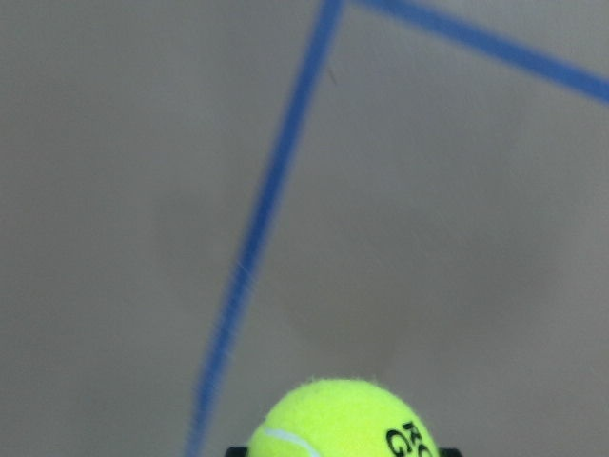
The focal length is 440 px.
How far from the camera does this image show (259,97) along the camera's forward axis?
0.222 meters

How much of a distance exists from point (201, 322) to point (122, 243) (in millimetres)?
58

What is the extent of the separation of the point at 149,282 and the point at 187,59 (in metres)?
0.116

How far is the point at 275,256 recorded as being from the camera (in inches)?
8.94

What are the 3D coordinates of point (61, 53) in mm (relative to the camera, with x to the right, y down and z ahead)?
(-123, -88, 222)

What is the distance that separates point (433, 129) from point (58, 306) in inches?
8.49

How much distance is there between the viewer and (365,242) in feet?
0.742

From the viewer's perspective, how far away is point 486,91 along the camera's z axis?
0.219 metres

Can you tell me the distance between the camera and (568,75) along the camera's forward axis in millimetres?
217

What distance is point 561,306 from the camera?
8.88 inches

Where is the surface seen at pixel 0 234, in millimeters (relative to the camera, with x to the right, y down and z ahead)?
(-160, 4, 230)

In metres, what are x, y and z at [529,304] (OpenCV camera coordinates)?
(0.116, 0.040, 0.226)

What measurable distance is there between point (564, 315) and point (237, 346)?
17.0cm

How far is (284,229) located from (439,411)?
12.5 centimetres

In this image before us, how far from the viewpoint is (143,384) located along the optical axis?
0.234 metres

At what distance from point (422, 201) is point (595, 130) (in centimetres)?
9.2

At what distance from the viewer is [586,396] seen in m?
0.228

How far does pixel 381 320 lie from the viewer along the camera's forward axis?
0.748 ft
